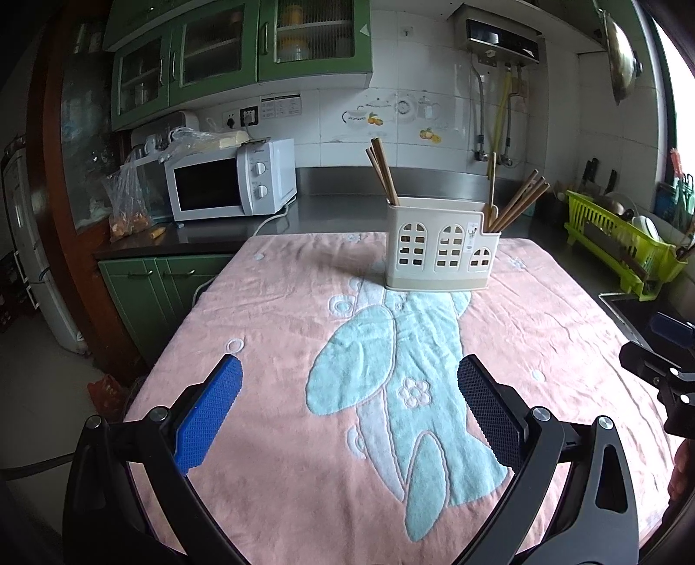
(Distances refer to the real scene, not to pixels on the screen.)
**Compute the norm of the vector from pixel 133,323 to pixel 397,443. Round it.**
1.20 meters

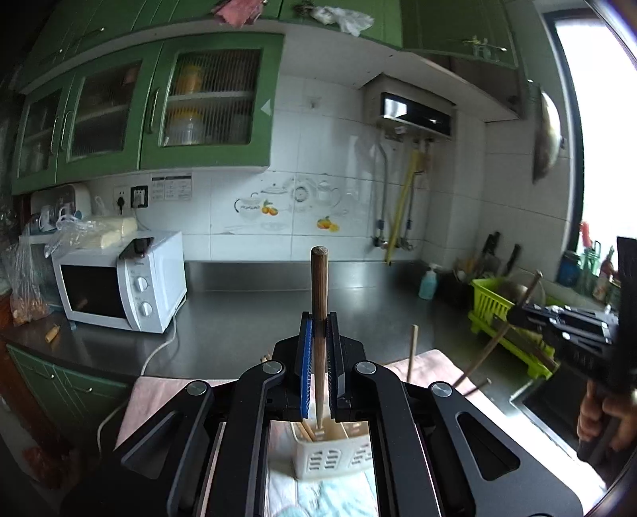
**Compute the norm of the vector from pixel 333,467 to pixel 366,260. Round it.**
0.91 meters

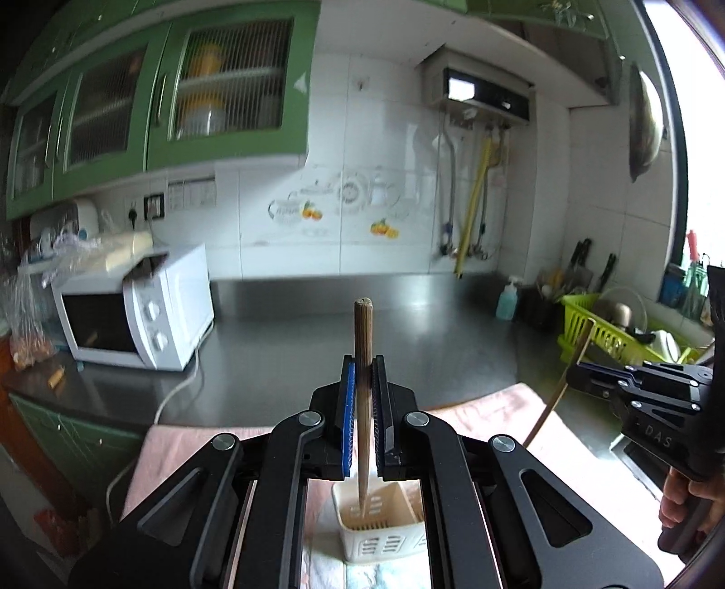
**Compute the norm of the vector from pixel 405,441 to pixel 568,181. Round it.**
1.22 meters

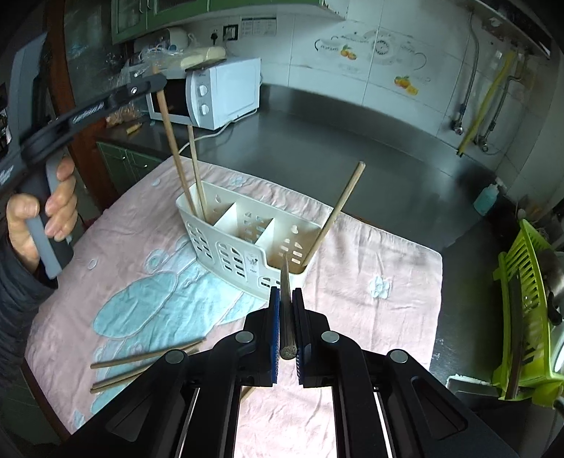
**Compute the norm of the vector from pixel 222,105 to pixel 430,263. Round it.**
0.79 meters

